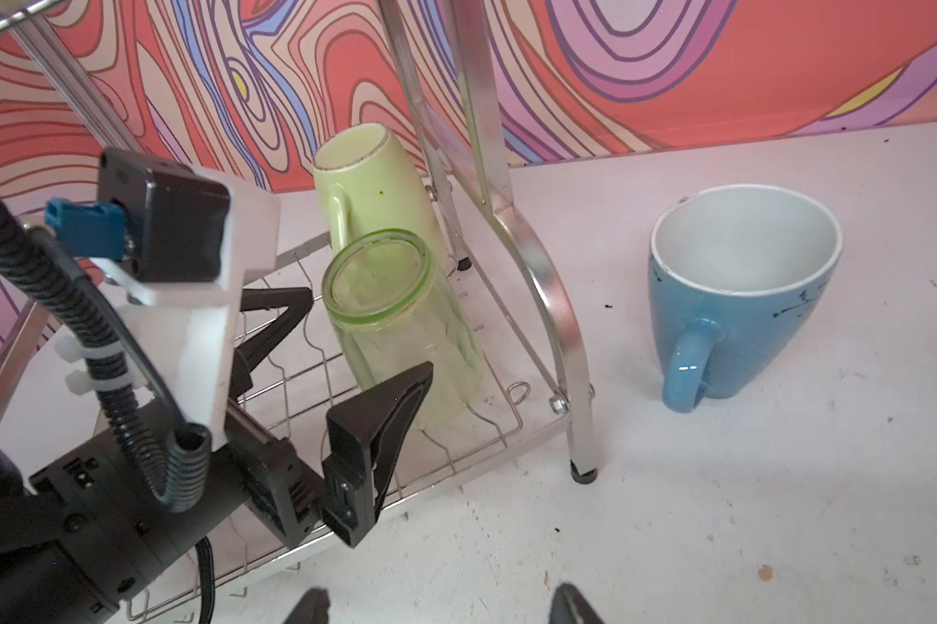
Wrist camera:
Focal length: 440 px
Of left or right, which half of the picture lacks the blue mug at (743, 243)? -> Left.
Suppose the blue mug at (743, 243) got nudged directly toward the pale-green mug at (372, 191). Would it move to the left or right in the image? -> Left.
